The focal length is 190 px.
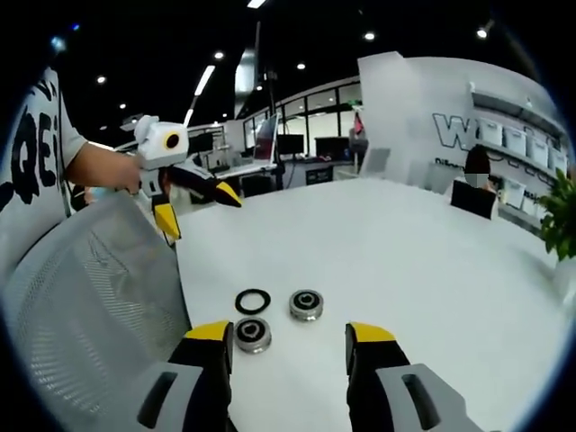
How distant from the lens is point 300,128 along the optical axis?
13.118ft

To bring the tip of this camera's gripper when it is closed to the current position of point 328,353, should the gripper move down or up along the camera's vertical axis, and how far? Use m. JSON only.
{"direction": "down", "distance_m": 0.069}

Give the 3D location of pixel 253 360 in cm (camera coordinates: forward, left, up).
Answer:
(16.3, 3.8, -13.7)

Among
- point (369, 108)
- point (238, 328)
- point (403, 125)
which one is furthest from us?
point (369, 108)

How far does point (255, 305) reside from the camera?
9.41 inches

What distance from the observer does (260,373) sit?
0.486 feet

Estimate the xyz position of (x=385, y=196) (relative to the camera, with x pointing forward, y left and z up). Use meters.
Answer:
(0.736, -0.411, 0.141)

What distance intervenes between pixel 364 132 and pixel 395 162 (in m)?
0.587

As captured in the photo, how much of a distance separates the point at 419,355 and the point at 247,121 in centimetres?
534.9

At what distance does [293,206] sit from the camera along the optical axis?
626mm

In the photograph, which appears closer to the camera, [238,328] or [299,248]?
[238,328]

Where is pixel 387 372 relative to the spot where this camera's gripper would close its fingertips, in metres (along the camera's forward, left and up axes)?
(-0.076, -0.033, 0.008)

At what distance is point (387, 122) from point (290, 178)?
1.547 m

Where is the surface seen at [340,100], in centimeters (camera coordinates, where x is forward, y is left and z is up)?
(294.2, -97.6, 247.1)

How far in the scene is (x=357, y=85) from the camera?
2.518 m

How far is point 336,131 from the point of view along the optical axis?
10.873ft

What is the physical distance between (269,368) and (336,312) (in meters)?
0.109

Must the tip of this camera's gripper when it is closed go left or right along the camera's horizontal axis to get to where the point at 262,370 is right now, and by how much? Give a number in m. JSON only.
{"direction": "left", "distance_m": 0.031}

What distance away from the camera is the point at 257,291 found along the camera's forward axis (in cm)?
26.2

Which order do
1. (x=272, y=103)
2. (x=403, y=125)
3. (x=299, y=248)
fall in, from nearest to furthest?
1. (x=299, y=248)
2. (x=272, y=103)
3. (x=403, y=125)

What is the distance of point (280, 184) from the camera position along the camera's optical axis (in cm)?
98.1

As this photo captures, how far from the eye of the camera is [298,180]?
2228 mm

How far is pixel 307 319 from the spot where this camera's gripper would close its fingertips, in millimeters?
99

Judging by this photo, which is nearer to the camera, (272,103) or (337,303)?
(337,303)

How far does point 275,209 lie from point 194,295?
40.7 centimetres

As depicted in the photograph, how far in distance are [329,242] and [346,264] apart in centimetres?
8.2

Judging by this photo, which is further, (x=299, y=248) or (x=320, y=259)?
(x=299, y=248)
